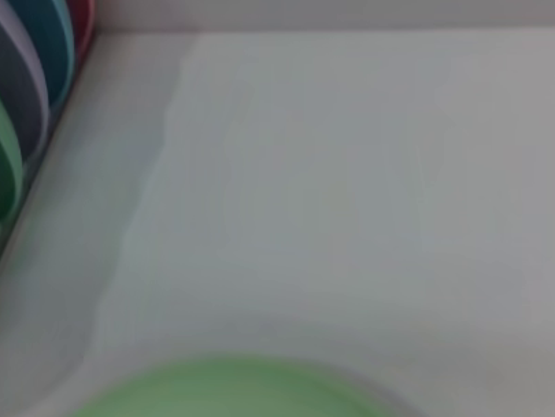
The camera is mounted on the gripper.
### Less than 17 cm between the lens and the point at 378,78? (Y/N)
N

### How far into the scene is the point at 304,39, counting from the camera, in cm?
43.5 cm

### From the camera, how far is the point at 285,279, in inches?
13.9 in

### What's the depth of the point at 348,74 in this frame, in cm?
40.9 cm

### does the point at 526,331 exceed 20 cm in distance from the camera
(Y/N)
Y

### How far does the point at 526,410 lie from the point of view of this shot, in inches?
11.3 in

